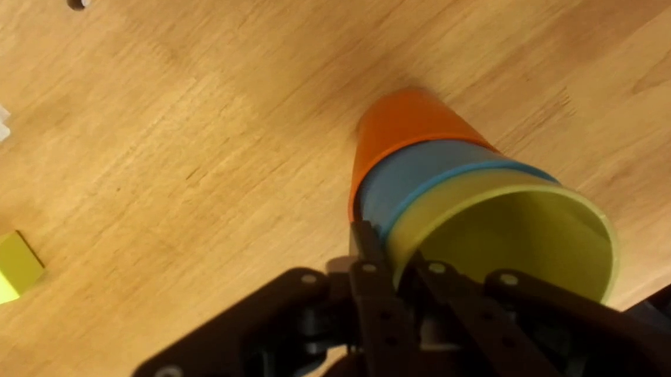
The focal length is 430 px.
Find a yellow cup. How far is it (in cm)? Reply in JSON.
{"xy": [500, 219], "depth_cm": 19.8}
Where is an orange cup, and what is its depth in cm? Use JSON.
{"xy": [409, 119], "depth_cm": 21.0}
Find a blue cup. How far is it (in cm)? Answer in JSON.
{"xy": [429, 161], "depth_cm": 16.6}
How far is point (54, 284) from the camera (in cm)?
30.2
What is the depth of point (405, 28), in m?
0.25
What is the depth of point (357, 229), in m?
0.16
